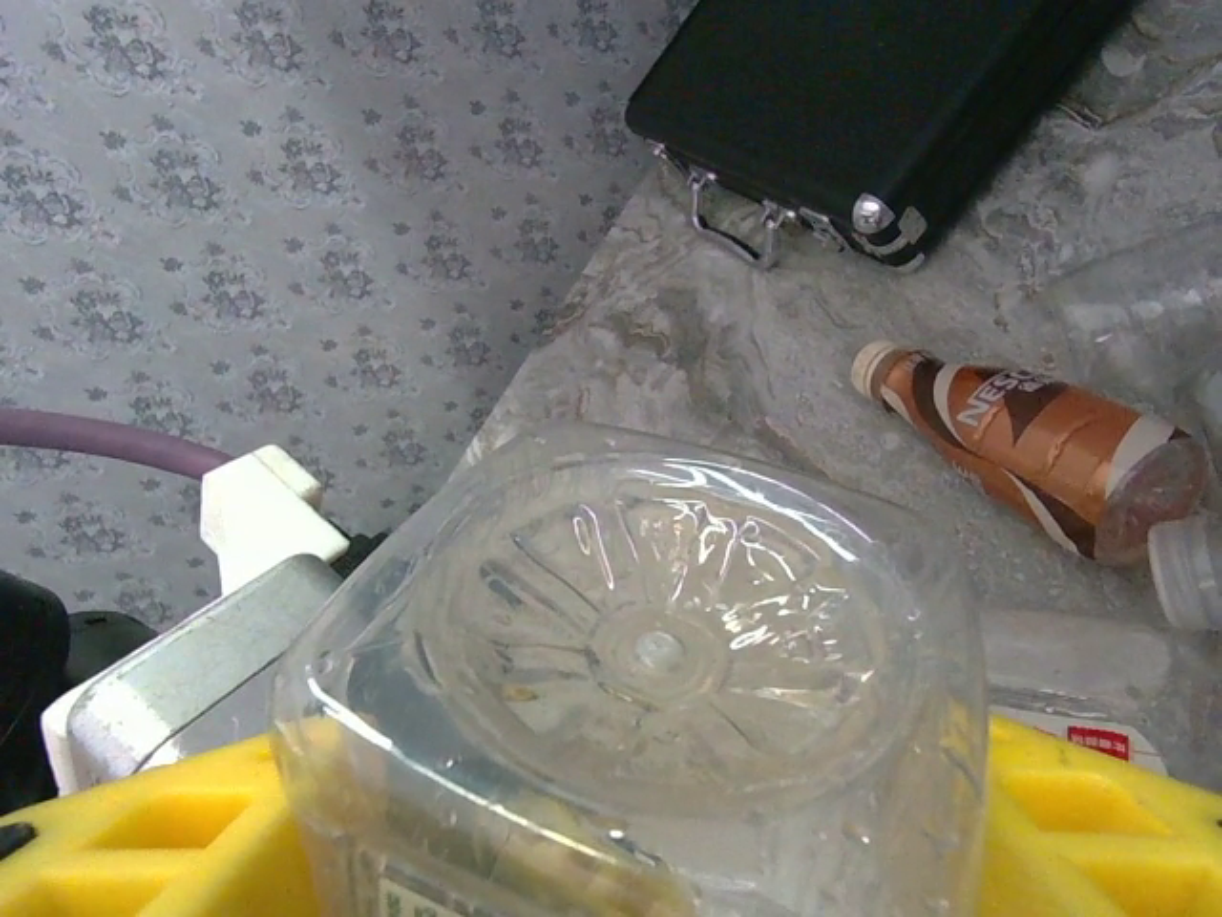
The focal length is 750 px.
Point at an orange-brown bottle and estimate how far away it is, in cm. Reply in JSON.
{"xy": [1093, 469], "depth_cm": 27.5}
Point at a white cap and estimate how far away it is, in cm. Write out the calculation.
Pixel: (1186, 545)
Endpoints: (1184, 520), (1184, 627)
Size in pixels = 627 − 520 = 107 px
True size ≈ 3.9 cm
Depth = focal length × true size / size in pixels = 750 × 3.9 / 107 = 27.3 cm
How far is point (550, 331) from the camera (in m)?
0.673
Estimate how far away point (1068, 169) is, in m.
0.393
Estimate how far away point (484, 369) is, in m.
0.720
